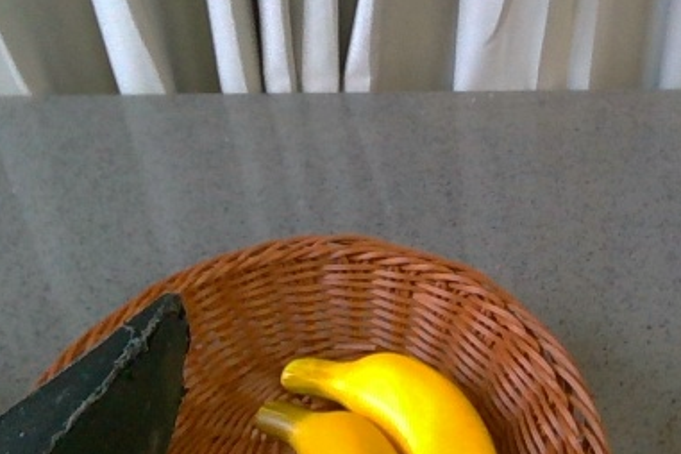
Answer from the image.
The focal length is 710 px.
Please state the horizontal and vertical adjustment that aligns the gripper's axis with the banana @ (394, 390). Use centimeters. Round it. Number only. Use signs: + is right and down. (-2, +18)
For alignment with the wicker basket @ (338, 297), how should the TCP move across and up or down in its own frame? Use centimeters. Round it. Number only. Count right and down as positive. (-5, +18)
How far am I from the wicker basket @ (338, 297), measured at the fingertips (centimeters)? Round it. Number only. 28
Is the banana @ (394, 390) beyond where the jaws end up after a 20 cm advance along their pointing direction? No
